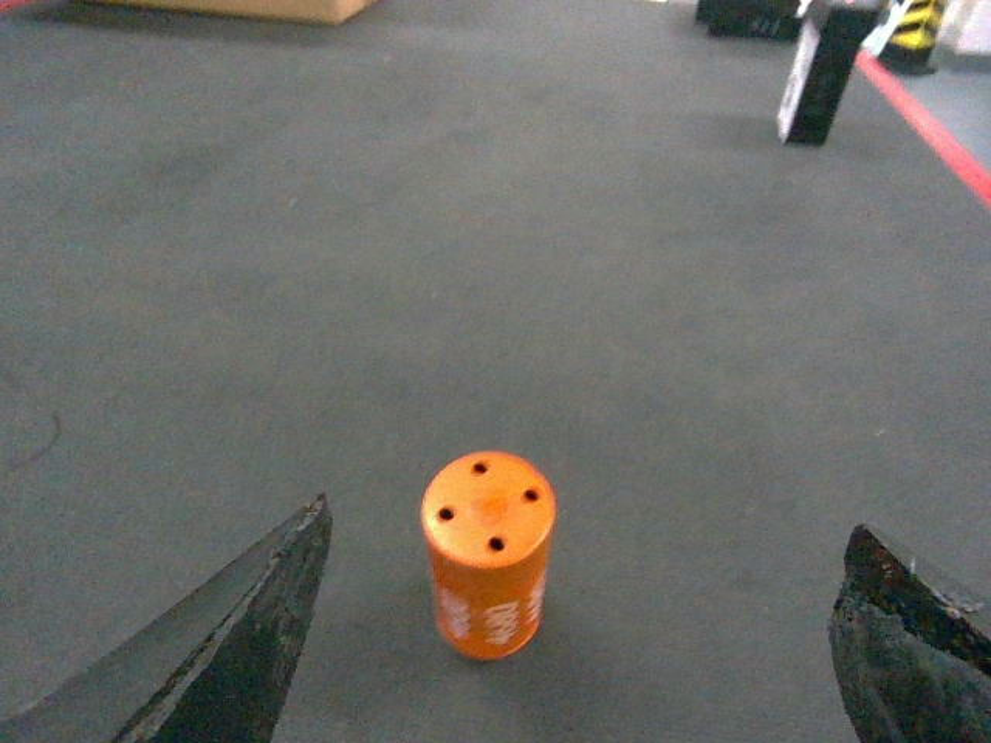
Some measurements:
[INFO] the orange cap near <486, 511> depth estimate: 21 centimetres
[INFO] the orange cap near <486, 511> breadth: 4 centimetres
